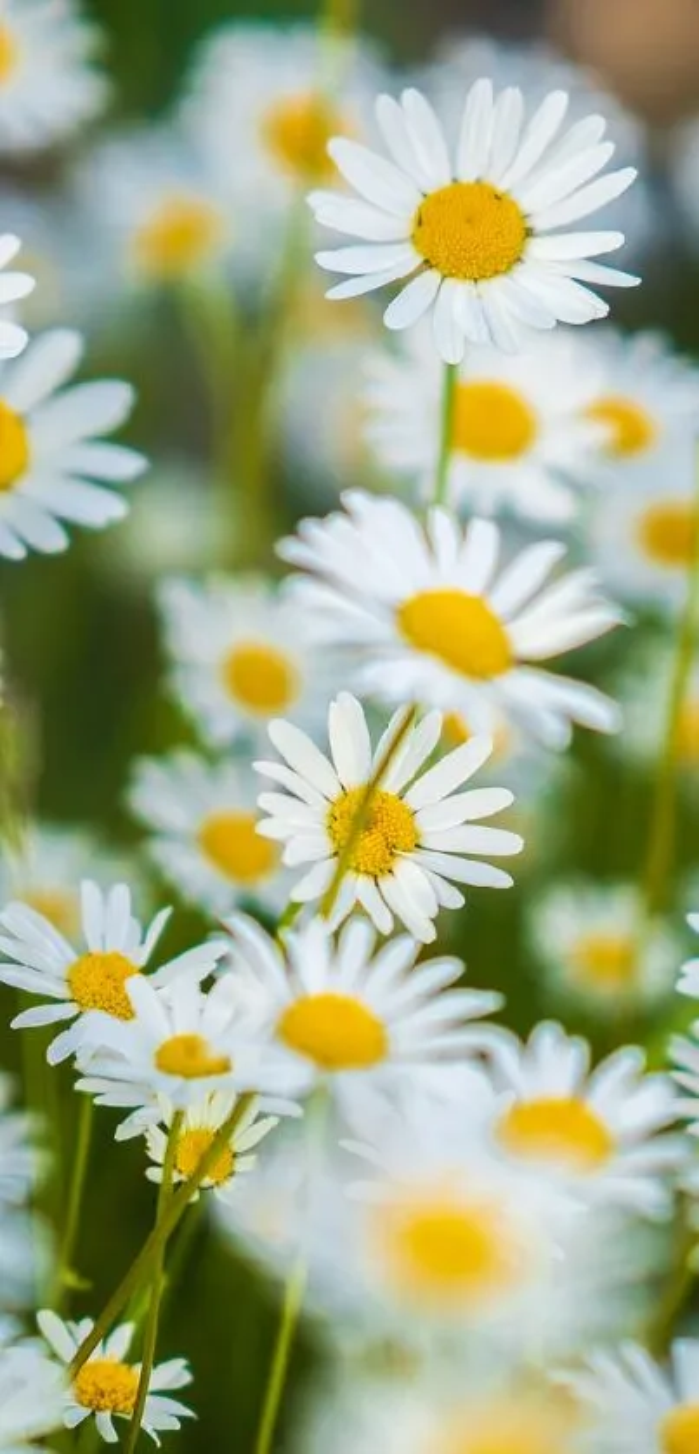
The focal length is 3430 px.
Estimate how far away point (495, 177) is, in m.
0.486
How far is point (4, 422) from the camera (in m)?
0.520
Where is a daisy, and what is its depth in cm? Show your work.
Pixel: (450, 616)
Opposite edges: (287, 540), (616, 710)
Span in pixels = √((616 − 287)² + (710 − 540)²) = 370 px
Actual span ≈ 4.9 cm
Distance = focal length × actual span / span in pixels = 3430 × 4.9 / 370 = 45.4 cm
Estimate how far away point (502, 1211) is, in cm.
41.9
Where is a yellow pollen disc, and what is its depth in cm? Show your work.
Pixel: (557, 1132)
Opposite edges: (502, 1119), (613, 1146)
Span in pixels = √((613 − 502)² + (1146 − 1119)²) = 114 px
Actual span ≈ 1.5 cm
Distance = focal length × actual span / span in pixels = 3430 × 1.5 / 114 = 45.1 cm
